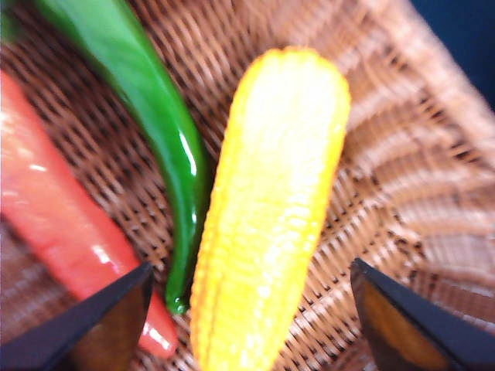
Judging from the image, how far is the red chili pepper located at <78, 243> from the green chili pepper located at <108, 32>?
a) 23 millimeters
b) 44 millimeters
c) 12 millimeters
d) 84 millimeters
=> d
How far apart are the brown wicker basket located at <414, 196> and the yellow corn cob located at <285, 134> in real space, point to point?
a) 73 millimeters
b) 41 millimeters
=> a
